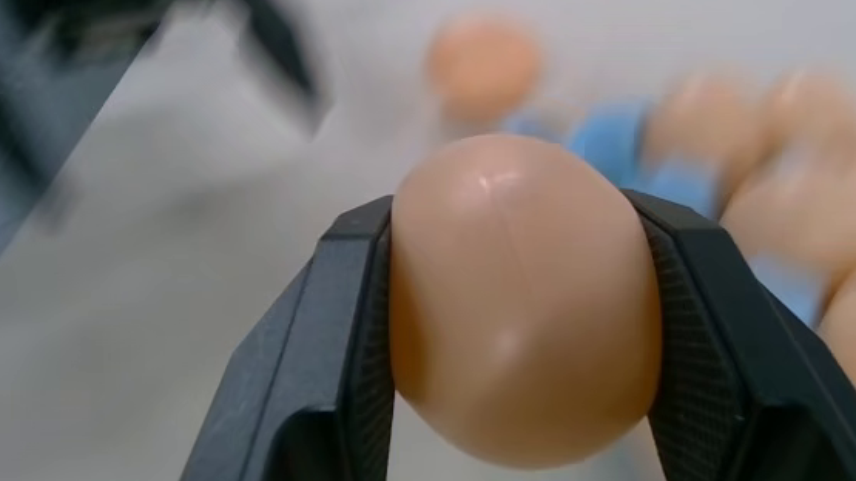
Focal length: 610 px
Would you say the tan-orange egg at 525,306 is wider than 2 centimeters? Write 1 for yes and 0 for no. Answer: 1
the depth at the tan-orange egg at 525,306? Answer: The depth is 7.0 centimeters.
